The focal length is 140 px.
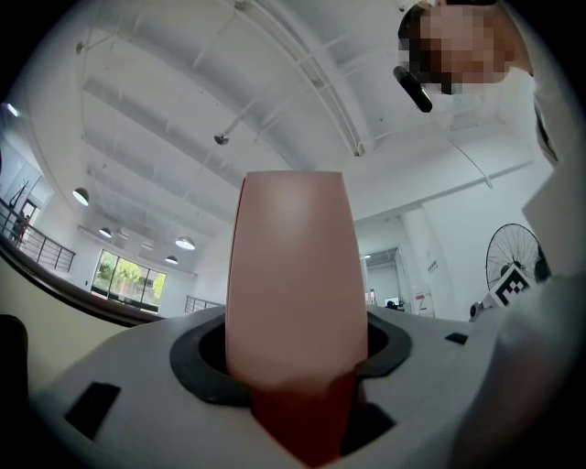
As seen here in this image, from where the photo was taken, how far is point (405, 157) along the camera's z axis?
156.1 centimetres

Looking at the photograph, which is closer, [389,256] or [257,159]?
[257,159]

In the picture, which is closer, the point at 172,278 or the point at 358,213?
the point at 358,213

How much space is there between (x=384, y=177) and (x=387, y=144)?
2.369 feet

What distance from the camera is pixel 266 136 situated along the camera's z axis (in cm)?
204.5

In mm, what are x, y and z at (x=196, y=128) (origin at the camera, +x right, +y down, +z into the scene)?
(-1801, -1964, 1878)

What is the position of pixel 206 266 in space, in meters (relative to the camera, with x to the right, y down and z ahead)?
(-3.224, 1.187, 4.575)

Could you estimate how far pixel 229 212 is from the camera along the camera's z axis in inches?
158.33

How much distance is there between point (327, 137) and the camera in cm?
209.6

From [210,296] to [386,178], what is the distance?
514.5cm

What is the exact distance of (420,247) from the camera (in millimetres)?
1901

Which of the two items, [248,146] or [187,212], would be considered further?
[187,212]

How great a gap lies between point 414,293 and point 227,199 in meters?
4.702

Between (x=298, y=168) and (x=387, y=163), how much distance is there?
1632 mm

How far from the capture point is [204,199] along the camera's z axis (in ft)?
11.281

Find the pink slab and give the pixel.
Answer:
(294, 274)

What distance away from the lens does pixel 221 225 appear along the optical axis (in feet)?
14.438

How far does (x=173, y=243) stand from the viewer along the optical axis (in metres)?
4.679
